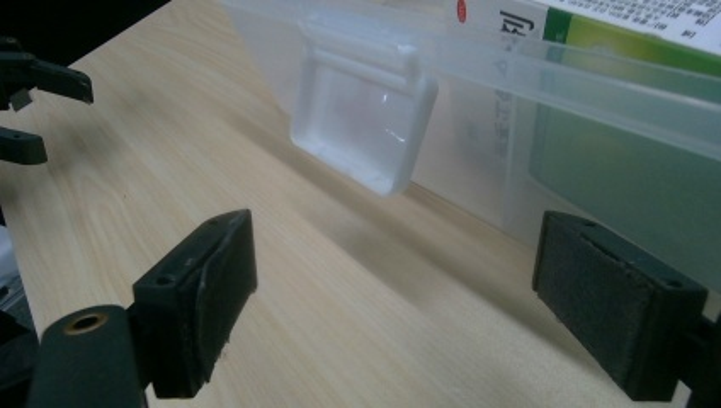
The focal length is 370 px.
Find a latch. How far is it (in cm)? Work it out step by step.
Location: (366, 128)
Opposite edges: (336, 169), (378, 29)
Apparent size = √((378 − 336)² + (169 − 29)²) = 146 px
Actual size ≈ 6.0 cm
Depth = focal length × actual size / apparent size = 370 × 6.0 / 146 = 15.2 cm
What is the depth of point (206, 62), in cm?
36.4
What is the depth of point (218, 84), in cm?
33.5
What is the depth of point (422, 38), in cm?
11.9
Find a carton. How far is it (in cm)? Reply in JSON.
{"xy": [630, 29], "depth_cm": 10.2}
